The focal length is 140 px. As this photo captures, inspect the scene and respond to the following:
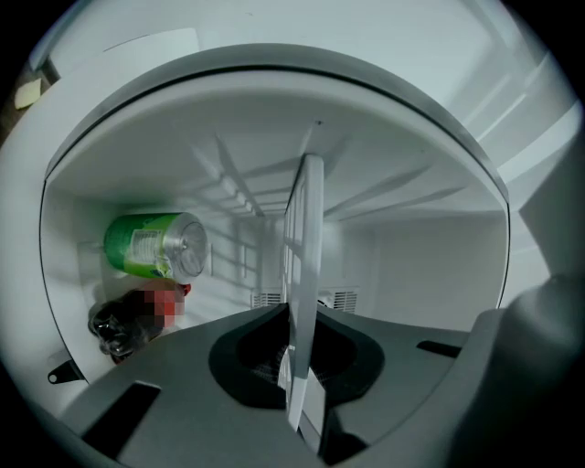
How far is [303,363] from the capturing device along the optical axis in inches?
2.73

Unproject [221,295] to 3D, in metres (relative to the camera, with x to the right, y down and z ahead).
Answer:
(-0.126, 0.109, 0.222)

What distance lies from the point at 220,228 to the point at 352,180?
0.701 ft

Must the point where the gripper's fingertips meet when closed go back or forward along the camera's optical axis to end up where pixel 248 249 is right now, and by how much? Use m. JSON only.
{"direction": "forward", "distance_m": 0.118}

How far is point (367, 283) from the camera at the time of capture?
246 millimetres

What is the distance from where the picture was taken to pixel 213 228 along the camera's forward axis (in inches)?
8.65

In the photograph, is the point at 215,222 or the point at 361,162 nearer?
the point at 361,162

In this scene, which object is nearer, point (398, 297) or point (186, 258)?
point (186, 258)

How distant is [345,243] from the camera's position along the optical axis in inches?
9.48

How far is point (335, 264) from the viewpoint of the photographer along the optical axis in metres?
0.24

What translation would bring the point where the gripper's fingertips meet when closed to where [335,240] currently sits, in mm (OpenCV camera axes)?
(69, -44, 129)

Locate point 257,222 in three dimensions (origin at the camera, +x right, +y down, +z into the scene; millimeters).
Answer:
(-58, -22, 228)

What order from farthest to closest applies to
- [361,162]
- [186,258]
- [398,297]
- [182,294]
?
[398,297], [182,294], [186,258], [361,162]

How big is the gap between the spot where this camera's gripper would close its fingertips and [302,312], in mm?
44

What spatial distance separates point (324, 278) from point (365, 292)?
0.318ft

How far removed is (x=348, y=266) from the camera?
24.3 cm

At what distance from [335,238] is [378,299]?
15.5 centimetres

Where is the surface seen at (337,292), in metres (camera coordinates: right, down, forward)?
(0.087, 0.108, 0.240)

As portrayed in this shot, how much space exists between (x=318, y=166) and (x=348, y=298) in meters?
0.26

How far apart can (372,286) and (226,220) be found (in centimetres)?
30.3

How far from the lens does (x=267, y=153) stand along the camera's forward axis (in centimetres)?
6.1

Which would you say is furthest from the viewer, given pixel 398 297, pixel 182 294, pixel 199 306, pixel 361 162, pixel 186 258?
pixel 199 306

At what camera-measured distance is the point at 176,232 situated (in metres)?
0.09

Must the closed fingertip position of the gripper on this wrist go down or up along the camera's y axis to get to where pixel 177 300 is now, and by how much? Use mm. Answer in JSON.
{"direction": "down", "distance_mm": 32}

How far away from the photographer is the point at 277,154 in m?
0.06

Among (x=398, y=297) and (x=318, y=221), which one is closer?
(x=318, y=221)

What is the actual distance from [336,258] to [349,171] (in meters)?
0.19
